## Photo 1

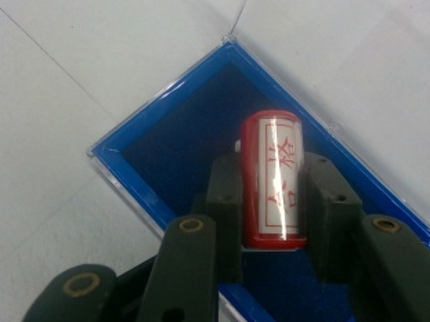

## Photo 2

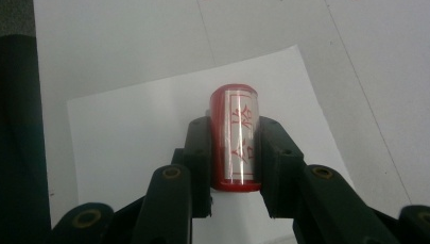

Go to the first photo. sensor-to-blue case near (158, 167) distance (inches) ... 5
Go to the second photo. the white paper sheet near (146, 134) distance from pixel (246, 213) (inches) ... 3
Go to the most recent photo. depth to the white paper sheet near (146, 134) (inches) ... 5
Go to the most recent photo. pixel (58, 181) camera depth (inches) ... 5
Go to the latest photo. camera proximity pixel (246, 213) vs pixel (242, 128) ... pixel (242, 128)
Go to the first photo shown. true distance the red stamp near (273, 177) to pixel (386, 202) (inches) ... 3
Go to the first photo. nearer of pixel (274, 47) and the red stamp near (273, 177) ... red stamp near (273, 177)
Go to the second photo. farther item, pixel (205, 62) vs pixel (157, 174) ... pixel (205, 62)
